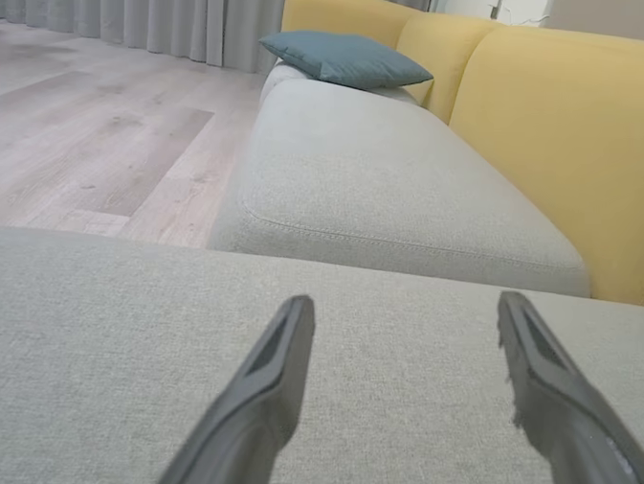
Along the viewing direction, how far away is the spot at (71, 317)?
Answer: 32.0 cm
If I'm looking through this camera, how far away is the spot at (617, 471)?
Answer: 5.6 cm
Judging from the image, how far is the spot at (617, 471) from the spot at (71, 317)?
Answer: 33.0 cm
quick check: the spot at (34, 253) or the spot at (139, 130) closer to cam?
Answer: the spot at (34, 253)
